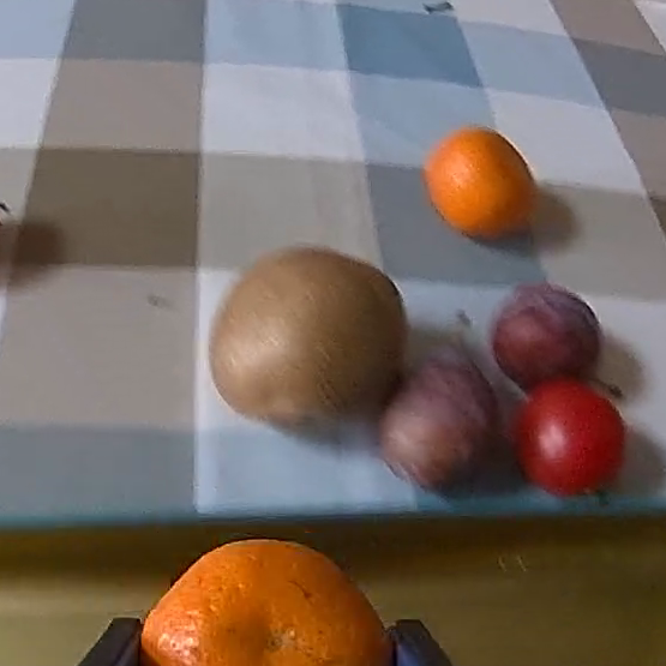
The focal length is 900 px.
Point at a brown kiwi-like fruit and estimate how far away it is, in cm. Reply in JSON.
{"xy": [310, 335], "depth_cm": 23.6}
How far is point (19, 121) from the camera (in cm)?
33.7
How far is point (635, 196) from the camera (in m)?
0.358
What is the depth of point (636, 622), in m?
0.243
